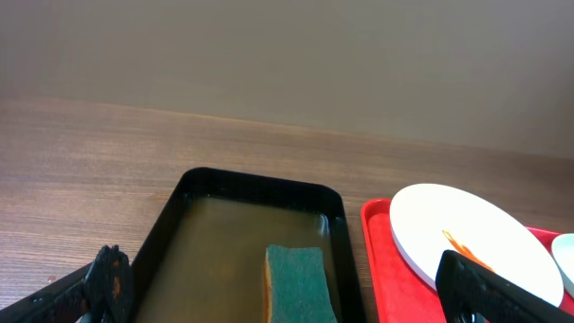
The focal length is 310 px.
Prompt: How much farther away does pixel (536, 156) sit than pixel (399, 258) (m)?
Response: About 0.344 m.

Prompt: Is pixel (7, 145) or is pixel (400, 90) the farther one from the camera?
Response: Pixel (400, 90) is the more distant one.

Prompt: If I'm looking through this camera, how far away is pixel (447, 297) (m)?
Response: Estimated at 0.090 m.

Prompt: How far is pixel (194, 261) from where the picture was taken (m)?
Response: 0.297 m, roughly.

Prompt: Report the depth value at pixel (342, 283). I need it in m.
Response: Estimated at 0.285 m.

